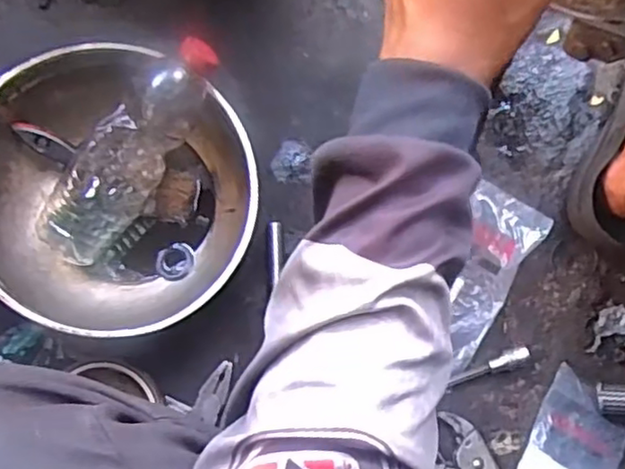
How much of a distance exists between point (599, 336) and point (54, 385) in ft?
1.852

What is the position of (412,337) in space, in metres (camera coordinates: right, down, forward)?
(0.044, 0.047, 0.287)

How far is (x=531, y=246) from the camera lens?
652 mm

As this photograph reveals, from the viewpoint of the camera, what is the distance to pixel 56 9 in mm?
685

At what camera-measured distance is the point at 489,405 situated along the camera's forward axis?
647mm

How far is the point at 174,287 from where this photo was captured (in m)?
0.635

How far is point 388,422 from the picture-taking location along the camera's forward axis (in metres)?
0.272

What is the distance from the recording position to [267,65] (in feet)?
2.231

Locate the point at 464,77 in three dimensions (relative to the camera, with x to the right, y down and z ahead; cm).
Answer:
(6.6, -6.5, 30.0)

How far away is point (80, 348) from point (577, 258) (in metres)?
0.502

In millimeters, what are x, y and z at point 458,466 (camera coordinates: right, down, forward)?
(141, 226, 615)

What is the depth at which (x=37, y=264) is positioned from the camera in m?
0.617

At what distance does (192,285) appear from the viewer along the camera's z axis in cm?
63.5

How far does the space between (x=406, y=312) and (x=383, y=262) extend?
0.96 inches

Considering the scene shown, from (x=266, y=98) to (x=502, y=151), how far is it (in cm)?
24.1

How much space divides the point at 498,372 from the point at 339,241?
412mm

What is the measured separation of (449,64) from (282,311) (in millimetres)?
131

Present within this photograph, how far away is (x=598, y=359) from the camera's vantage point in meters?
0.683
